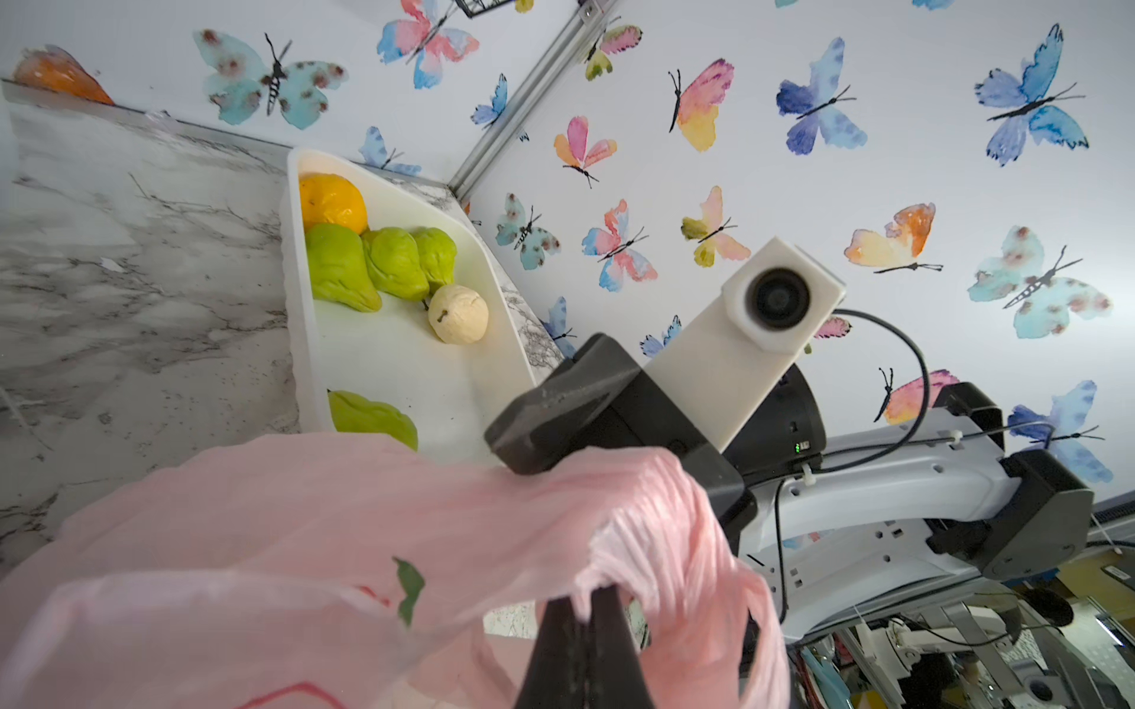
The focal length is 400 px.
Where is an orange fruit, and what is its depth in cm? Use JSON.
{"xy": [333, 202], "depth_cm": 39.9}
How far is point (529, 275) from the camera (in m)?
0.82
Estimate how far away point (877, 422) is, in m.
0.65
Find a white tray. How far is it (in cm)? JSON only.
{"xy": [380, 355], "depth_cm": 42.0}
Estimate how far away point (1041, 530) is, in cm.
25.7
